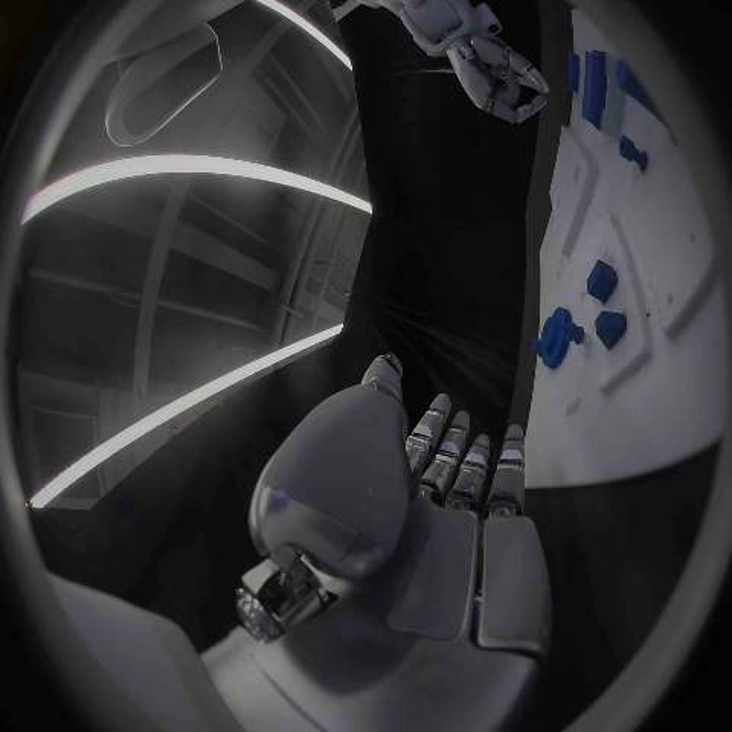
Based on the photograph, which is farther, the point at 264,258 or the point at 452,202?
the point at 264,258

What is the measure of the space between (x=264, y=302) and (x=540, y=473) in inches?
101.12

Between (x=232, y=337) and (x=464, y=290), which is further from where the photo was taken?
(x=232, y=337)

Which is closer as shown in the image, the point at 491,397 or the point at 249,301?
the point at 491,397

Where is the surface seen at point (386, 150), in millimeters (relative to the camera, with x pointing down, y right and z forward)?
(-1121, 116, 1058)

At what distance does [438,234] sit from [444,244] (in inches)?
3.08

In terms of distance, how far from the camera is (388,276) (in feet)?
4.666

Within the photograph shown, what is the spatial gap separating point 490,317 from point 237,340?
7.991 ft

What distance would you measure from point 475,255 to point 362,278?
826 millimetres

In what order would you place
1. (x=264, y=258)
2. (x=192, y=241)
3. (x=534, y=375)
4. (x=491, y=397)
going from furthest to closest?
1. (x=264, y=258)
2. (x=192, y=241)
3. (x=491, y=397)
4. (x=534, y=375)

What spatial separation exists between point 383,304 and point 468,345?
62.9 centimetres

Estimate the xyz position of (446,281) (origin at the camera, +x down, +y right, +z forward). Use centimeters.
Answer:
(-42.8, 48.7, 120.4)

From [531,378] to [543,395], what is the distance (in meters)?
0.076

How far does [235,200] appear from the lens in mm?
1537

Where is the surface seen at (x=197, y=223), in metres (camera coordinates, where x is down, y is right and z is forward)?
(-1.039, -1.554, 1.320)

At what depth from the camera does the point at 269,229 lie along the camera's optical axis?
1.953 metres

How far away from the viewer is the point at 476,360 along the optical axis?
107.1 centimetres

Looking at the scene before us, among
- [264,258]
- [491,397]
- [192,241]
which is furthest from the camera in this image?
[264,258]

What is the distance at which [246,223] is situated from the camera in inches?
67.58

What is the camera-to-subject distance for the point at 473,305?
1112mm

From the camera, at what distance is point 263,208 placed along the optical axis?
1.805 meters

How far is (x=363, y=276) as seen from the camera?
1.532m

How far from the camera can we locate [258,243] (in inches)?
75.18
